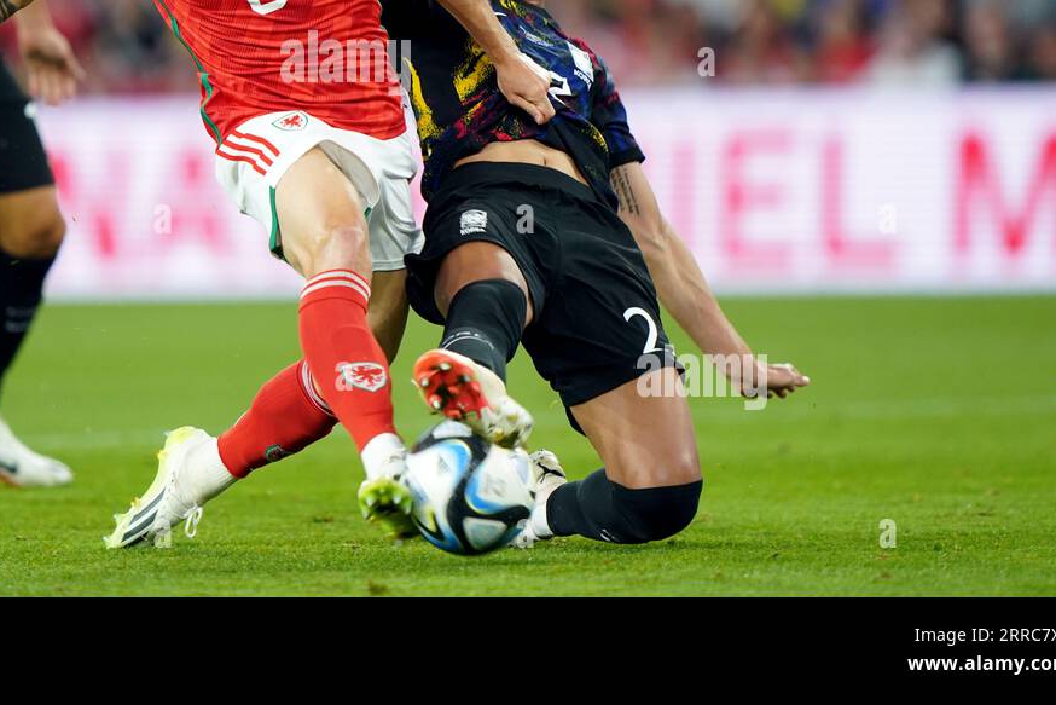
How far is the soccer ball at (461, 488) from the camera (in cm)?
868.7
